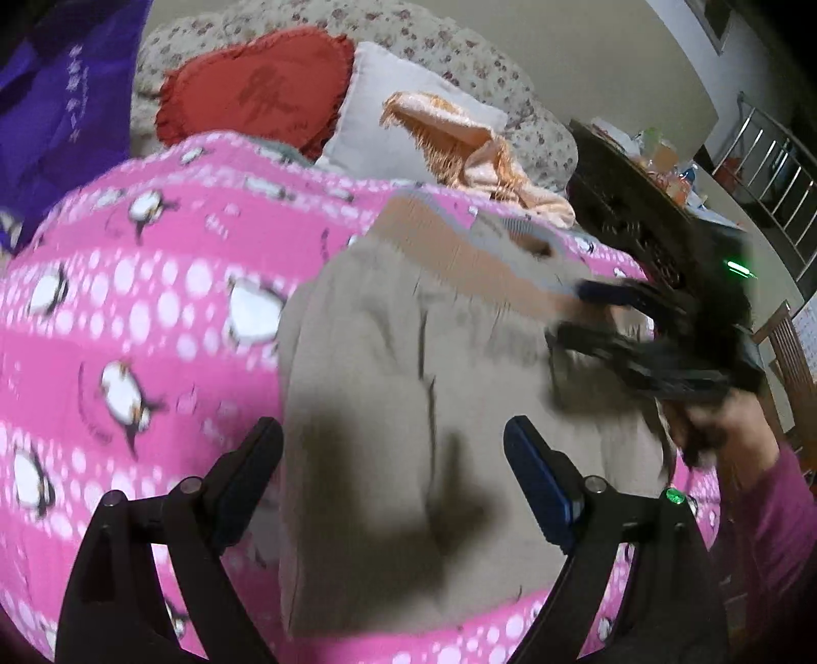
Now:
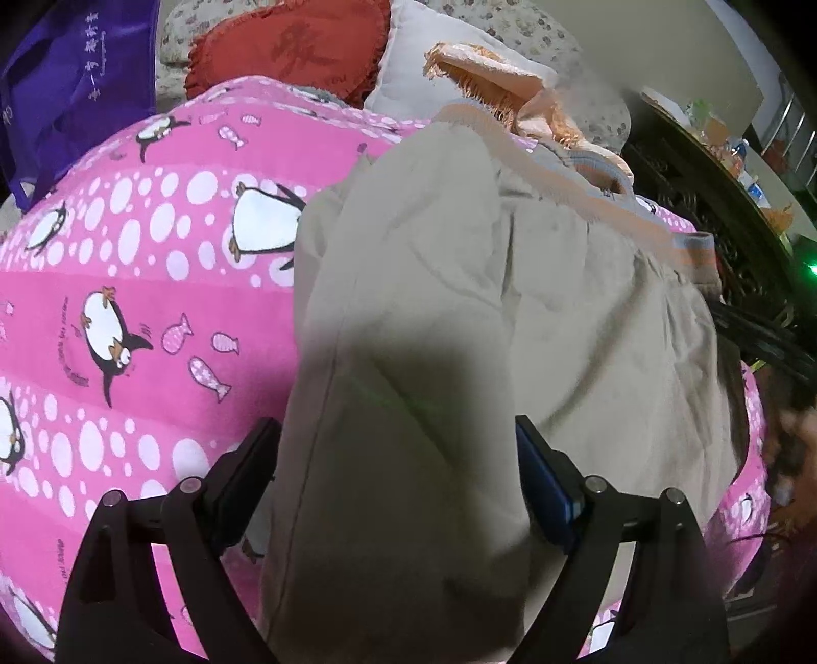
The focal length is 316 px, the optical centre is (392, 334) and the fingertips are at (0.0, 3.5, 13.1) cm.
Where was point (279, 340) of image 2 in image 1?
[271, 407]
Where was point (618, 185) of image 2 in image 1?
[550, 248]
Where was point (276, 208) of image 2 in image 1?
[261, 304]
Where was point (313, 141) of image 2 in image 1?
[285, 232]
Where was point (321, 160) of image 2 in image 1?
[292, 252]
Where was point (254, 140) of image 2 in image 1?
[237, 232]
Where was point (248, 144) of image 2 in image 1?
[233, 236]
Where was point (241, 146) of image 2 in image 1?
[226, 238]
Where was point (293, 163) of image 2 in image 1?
[271, 257]
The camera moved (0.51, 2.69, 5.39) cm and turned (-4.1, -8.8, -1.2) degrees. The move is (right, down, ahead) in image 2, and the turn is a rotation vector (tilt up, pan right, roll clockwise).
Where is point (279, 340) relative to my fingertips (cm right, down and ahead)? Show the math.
In image 1: (271, 407)
Lens distortion: too large to triangulate
Estimated depth ≈ 13.7 cm
Right of the camera ≈ -5.1 cm
Down from the camera ≈ 0.3 cm
From the fingertips = (right, down, depth) - fingertips = (-5.1, 0.3, 13.7) - (0.0, 3.5, 13.1) = (-5.1, -3.2, 0.6) cm
If I closed now, would that point be between the fingertips? no
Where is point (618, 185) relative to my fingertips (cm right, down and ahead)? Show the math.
In image 1: (550, 248)
Lens distortion: too large to triangulate
Estimated depth ≈ 19.7 cm
Right of the camera ≈ 19.6 cm
Down from the camera ≈ -12.9 cm
From the fingertips = (right, down, depth) - fingertips = (19.6, -12.9, 19.7) - (0.0, 3.5, 13.1) = (19.6, -16.4, 6.6) cm
If I closed now, would that point be between the fingertips? no
